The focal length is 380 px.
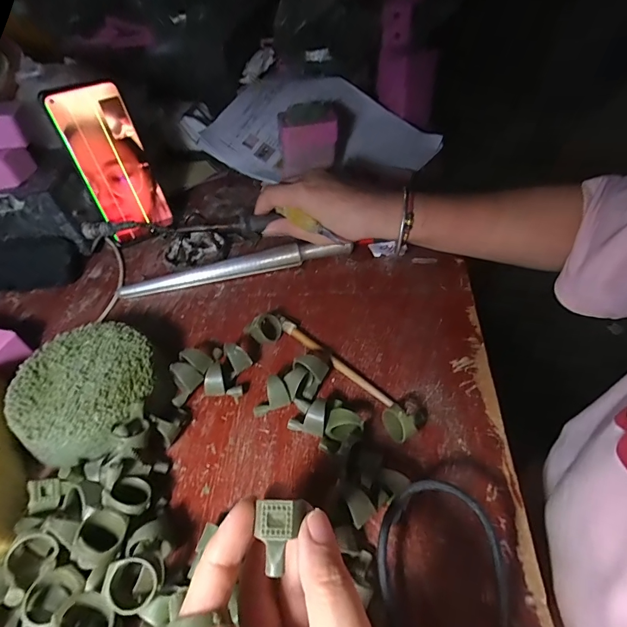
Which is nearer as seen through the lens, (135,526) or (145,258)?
(135,526)

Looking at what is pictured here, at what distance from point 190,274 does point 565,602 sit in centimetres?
38.0

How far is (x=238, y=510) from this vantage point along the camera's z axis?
0.555ft

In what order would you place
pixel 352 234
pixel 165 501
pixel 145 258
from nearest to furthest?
1. pixel 165 501
2. pixel 352 234
3. pixel 145 258

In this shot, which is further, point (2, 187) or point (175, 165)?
point (175, 165)

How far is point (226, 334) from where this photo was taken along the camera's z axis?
0.352m

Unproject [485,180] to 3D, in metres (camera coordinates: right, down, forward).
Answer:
(0.270, -0.209, 0.604)

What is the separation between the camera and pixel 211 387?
29.7cm

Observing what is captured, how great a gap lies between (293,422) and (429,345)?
0.453 ft

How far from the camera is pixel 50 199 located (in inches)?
14.70

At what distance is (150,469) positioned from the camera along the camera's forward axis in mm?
255

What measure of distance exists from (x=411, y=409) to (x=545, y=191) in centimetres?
23.2

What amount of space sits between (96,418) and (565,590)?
0.303 metres

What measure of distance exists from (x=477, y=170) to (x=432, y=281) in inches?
11.65

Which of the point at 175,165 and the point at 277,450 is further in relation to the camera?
the point at 175,165

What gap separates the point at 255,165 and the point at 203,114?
0.144 metres

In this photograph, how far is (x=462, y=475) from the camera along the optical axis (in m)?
0.259

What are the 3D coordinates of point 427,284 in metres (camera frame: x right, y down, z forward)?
(0.115, -0.029, 0.385)

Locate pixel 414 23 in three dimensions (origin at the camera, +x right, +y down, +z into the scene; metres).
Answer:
(0.134, -0.384, 0.509)

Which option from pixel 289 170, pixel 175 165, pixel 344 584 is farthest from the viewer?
pixel 175 165

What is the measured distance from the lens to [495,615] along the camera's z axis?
0.205 metres

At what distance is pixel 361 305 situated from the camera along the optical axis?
0.364 metres

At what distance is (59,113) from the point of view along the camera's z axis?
1.230 feet
